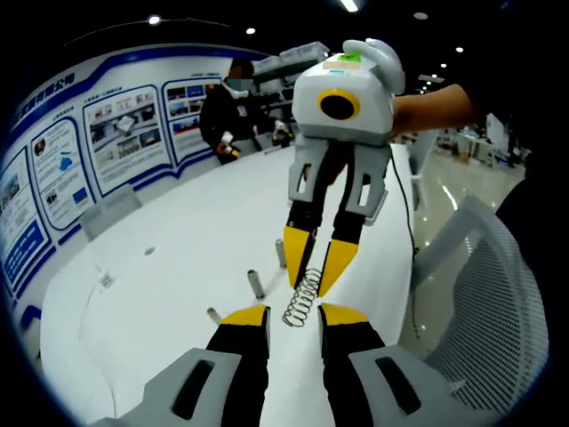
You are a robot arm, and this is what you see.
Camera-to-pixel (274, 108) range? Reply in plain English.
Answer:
Pixel (274, 108) appears at a camera distance of 225.5 centimeters.
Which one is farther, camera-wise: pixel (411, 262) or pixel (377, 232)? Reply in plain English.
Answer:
For pixel (411, 262) versus pixel (377, 232), the deeper object is pixel (377, 232).
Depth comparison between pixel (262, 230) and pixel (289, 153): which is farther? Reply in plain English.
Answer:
For pixel (262, 230) versus pixel (289, 153), the deeper object is pixel (289, 153).
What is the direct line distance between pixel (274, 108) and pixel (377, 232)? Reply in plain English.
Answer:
A string stretched from pixel (274, 108) to pixel (377, 232) would measure 245.5 centimeters.
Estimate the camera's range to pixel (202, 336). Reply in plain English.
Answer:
From where the picture was taken, pixel (202, 336) is about 21.9 centimeters away.
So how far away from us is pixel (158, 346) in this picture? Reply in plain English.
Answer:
Pixel (158, 346) lies at roughly 19.3 centimeters from the camera.
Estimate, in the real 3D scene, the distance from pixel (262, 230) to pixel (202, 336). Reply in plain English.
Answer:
The distance separating pixel (262, 230) and pixel (202, 336) is roughly 28.2 centimeters.
